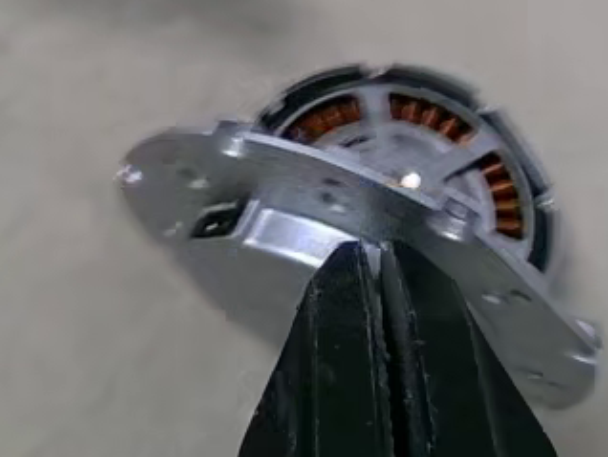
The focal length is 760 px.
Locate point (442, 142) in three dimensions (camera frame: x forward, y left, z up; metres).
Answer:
(0.149, -0.027, 0.017)

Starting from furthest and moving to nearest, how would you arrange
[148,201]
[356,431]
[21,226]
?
[21,226], [148,201], [356,431]

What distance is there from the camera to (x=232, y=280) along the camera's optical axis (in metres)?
0.129

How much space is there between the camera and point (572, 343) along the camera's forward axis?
112mm

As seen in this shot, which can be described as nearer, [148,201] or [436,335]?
[436,335]

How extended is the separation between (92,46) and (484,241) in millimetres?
150

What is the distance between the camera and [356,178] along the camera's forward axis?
103mm

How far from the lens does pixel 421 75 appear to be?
15.2 centimetres

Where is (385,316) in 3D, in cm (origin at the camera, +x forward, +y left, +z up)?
(8.3, -0.9, -0.9)

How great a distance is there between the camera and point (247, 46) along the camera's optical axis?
8.50 inches

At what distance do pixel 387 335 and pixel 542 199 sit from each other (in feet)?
0.291

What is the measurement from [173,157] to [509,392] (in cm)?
6.2

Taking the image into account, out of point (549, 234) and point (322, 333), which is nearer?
point (322, 333)

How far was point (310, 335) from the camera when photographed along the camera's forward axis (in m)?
0.077

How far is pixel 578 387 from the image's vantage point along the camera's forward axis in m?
0.122

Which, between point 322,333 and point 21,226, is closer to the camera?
point 322,333

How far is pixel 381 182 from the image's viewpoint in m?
0.102

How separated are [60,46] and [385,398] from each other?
0.574 feet

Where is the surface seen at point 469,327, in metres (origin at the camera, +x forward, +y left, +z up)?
(0.078, -0.017, -0.010)

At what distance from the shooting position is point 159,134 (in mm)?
108

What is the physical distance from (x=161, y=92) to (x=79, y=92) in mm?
23

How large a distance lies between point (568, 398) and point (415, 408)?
6.5cm

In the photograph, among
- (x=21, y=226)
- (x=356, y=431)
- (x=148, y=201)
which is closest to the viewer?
(x=356, y=431)
